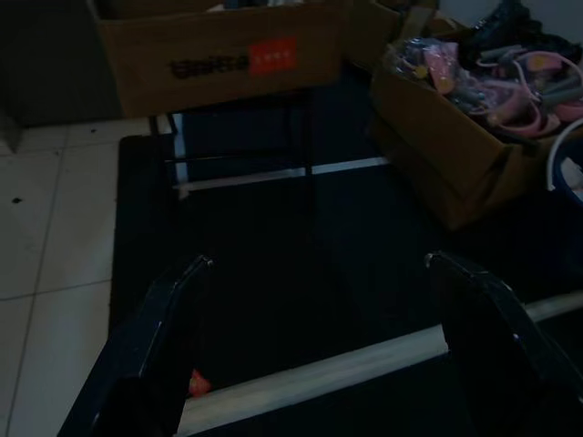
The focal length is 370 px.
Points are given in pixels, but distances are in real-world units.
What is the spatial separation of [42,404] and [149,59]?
0.717 meters

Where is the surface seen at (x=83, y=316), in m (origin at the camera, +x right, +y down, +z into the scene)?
(-0.502, 0.230, 0.885)

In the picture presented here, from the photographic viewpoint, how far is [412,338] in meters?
0.870

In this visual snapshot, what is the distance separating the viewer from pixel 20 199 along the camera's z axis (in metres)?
1.102

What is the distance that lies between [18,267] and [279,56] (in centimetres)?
84.0

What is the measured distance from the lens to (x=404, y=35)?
1.359 meters

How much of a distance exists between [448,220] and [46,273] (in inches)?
42.80

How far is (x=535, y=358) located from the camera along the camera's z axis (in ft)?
0.221

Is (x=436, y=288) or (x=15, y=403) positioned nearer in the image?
(x=436, y=288)

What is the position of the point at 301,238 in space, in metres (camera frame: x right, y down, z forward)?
(0.017, 0.055, 1.039)

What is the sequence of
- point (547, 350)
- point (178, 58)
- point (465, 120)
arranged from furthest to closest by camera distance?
point (465, 120), point (178, 58), point (547, 350)

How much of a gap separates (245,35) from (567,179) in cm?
81.2

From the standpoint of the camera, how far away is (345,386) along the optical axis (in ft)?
2.622

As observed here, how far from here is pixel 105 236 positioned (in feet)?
3.368

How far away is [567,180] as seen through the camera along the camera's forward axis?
903 mm

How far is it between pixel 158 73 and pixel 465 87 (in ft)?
2.424

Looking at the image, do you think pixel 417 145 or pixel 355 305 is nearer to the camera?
pixel 355 305

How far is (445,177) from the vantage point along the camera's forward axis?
1.012 metres

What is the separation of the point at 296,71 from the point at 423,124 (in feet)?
1.411

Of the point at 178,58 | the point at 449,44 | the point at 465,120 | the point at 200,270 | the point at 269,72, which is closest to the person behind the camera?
the point at 200,270

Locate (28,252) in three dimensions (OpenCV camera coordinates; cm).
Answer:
(-70.5, 8.9, 98.9)

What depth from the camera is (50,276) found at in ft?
3.109

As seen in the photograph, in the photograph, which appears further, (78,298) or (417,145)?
(417,145)
